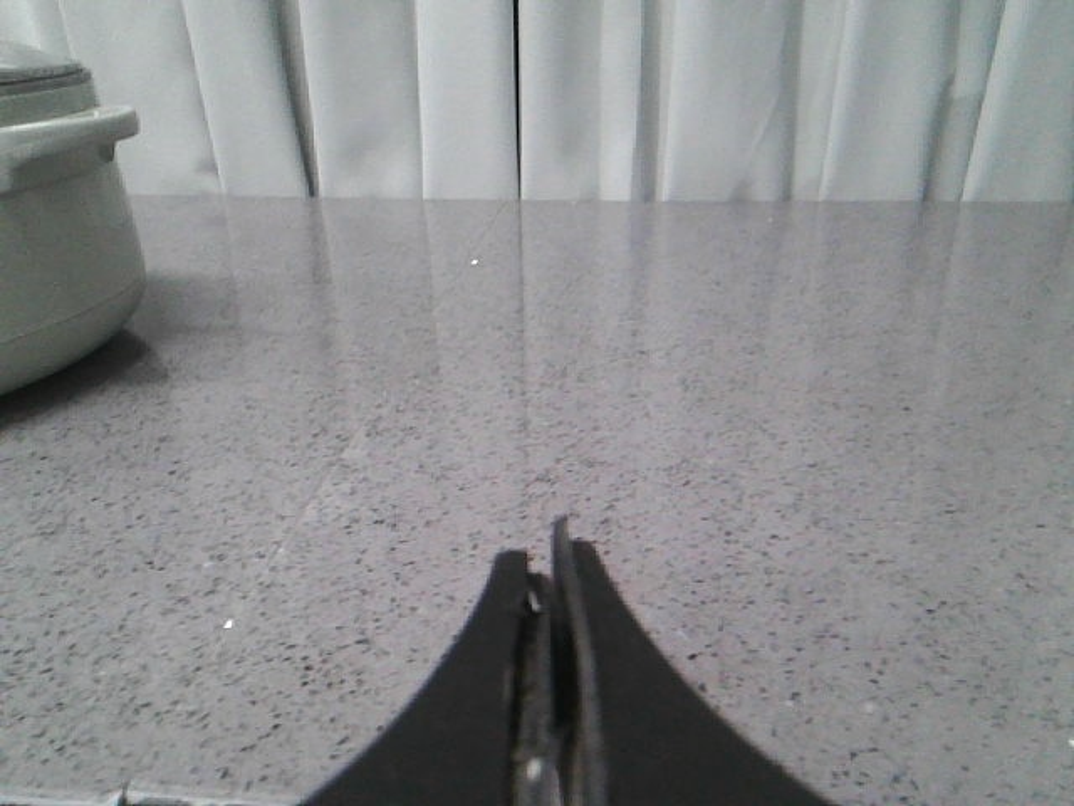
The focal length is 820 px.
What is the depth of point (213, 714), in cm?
21.5
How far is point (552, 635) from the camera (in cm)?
9.5
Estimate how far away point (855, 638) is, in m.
0.24
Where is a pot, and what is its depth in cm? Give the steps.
Location: (72, 269)
Opposite edges: (72, 61), (72, 360)
Size in pixels = 360 - 61 = 299 px
Actual size: about 14.0 cm
Depth = focal length * actual size / size in pixels = 820 * 14.0 / 299 = 38.4 cm
